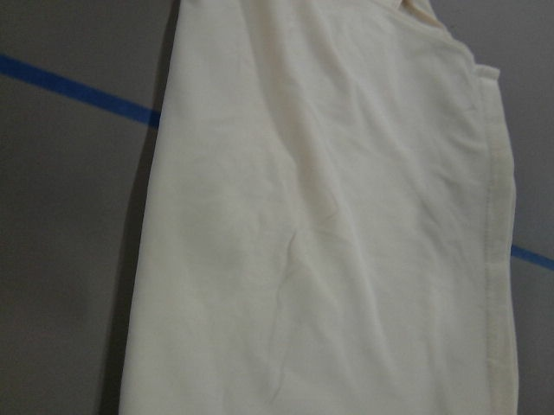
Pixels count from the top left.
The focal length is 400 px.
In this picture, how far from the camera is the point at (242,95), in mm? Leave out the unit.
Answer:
250
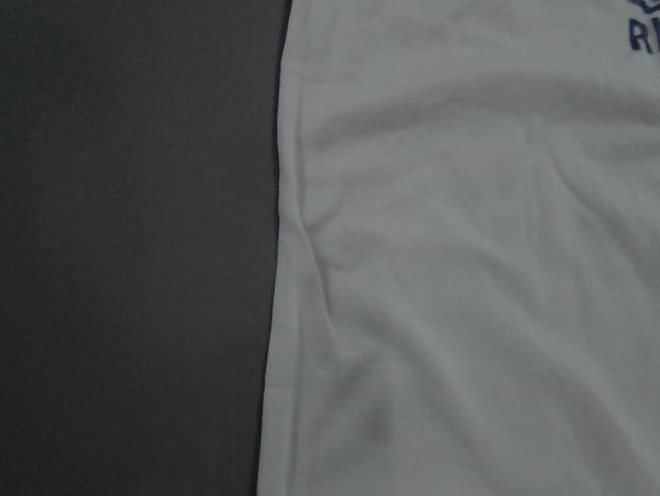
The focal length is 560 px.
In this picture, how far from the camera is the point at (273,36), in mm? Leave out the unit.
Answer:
206
